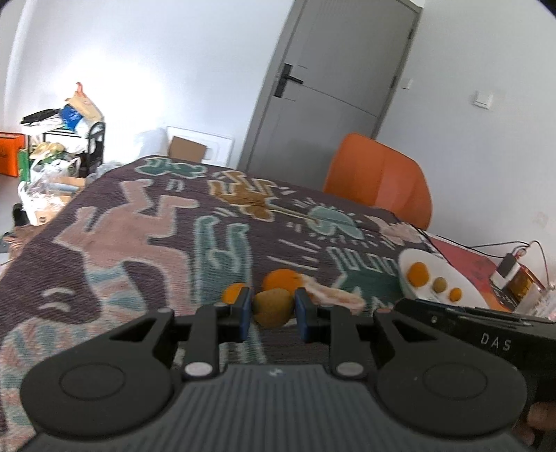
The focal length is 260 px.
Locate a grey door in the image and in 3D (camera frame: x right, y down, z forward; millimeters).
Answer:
(334, 80), at (396, -1006, 1475)

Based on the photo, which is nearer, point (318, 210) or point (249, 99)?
point (318, 210)

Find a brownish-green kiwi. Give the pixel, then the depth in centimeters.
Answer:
(272, 308), 13.2 centimeters

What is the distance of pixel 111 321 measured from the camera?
0.17 m

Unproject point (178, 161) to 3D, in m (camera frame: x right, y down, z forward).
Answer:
(-0.194, -0.142, 0.484)

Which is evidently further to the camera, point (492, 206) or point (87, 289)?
point (492, 206)

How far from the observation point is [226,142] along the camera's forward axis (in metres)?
1.60

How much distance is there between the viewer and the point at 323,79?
1.47 m

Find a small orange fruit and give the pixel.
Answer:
(234, 292)

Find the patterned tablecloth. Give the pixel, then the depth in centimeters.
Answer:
(139,236), 26.1 centimeters

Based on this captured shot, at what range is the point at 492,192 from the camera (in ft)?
2.58

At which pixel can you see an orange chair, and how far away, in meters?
(379, 178), 0.866 meters

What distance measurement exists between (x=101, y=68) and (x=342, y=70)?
1.64 metres

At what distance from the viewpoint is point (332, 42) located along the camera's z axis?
1325 mm

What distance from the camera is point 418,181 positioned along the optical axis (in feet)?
2.84

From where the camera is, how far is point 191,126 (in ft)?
5.03

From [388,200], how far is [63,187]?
1.40m

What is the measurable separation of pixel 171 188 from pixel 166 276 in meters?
0.20

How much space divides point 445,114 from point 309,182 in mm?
1065

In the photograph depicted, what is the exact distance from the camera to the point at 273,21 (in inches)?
47.94

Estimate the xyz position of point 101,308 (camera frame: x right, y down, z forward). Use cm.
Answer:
(-14.3, 6.3, 17.2)

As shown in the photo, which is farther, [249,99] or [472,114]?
[249,99]
